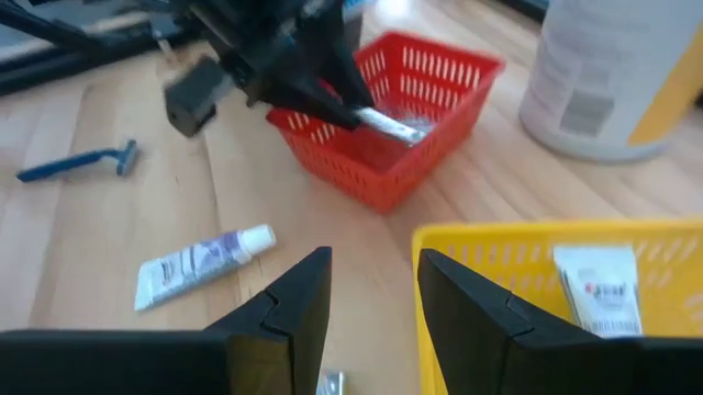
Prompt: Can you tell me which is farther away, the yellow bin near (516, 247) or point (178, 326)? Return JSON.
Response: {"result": "point (178, 326)"}

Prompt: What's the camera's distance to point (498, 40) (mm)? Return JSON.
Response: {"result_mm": 391}

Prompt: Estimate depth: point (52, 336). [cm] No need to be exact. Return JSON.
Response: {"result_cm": 3}

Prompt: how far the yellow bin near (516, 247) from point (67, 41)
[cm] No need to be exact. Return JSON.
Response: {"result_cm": 57}

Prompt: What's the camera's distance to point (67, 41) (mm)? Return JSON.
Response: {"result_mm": 450}

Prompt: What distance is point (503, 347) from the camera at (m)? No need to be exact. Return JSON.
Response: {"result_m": 0.06}

